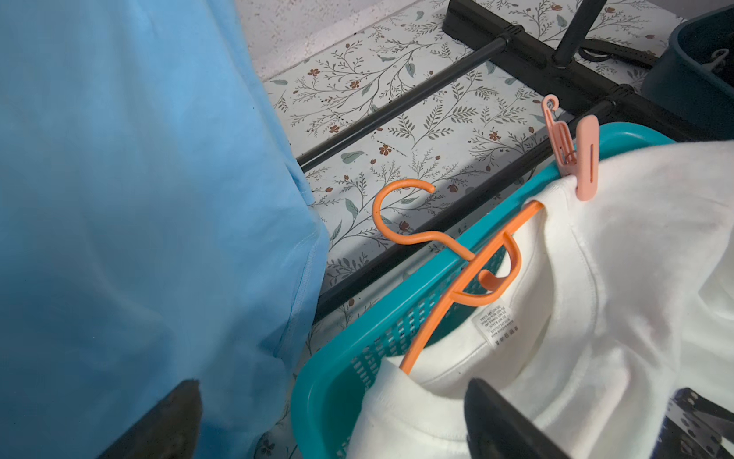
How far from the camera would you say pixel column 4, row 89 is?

about 6.6cm

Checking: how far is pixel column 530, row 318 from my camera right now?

about 21.9cm

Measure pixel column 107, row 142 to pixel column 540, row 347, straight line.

about 25.1cm

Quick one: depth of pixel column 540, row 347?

about 20.0cm

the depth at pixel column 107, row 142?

about 10.1cm

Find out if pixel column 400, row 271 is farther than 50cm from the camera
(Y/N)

N

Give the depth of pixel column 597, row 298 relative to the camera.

about 20.2cm

